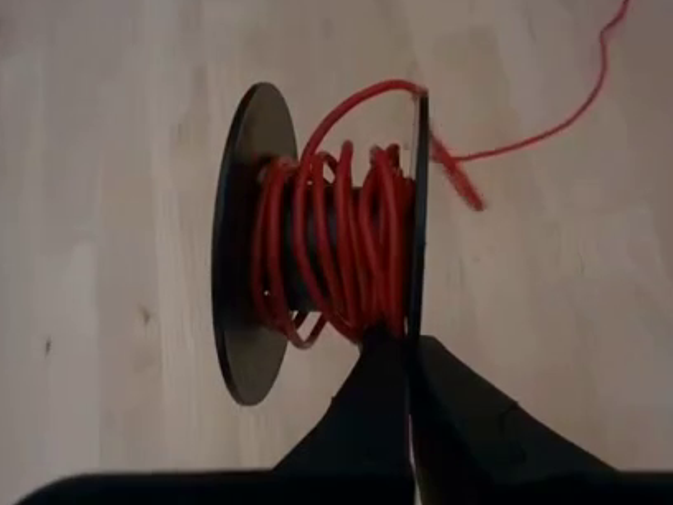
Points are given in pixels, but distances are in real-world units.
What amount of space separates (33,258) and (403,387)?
1.138 feet

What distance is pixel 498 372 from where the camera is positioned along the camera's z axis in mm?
242

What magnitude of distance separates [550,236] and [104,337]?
0.840ft

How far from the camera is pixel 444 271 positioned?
0.861 ft

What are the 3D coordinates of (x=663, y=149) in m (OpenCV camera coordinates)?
(0.154, -0.048, 0.242)

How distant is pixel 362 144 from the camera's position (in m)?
0.297

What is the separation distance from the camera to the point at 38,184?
0.373 metres

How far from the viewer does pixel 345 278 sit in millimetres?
107

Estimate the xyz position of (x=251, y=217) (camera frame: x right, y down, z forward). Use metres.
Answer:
(-0.018, -0.007, 0.113)

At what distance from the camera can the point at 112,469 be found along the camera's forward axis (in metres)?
0.299

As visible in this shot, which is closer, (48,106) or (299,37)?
(299,37)

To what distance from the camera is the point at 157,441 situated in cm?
29.2

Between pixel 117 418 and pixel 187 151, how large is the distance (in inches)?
6.39

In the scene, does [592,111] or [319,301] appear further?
[592,111]

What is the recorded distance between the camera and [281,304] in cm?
11.1

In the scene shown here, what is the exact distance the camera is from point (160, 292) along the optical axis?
31.6cm

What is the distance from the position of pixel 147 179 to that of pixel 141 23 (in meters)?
0.120

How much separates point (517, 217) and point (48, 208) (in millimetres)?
299

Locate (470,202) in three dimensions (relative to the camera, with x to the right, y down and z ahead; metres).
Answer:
(0.068, -0.025, 0.267)

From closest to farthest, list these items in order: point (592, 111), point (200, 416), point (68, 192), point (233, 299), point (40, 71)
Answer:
point (233, 299), point (592, 111), point (200, 416), point (68, 192), point (40, 71)

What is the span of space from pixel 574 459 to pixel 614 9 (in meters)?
0.282

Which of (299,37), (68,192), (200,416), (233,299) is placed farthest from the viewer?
(68,192)

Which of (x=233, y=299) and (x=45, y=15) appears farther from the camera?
(x=45, y=15)
